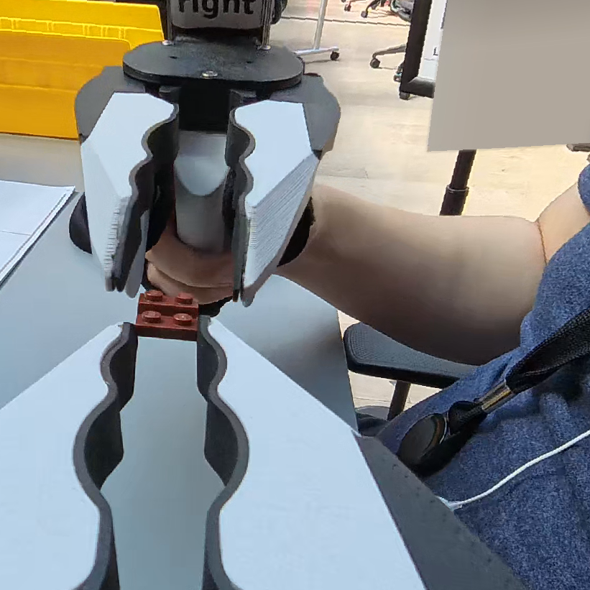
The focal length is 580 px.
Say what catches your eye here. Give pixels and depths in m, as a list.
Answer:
- yellow bin (3, 70): 0.583 m
- small reddish-brown brick (167, 315): 0.147 m

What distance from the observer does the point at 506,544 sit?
23.6cm

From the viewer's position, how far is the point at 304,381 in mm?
350

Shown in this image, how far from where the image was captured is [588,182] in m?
0.387

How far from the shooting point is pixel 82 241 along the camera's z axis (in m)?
0.435

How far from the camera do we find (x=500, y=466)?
10.22 inches

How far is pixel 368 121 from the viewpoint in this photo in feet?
11.453

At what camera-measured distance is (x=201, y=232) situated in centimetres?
24.8
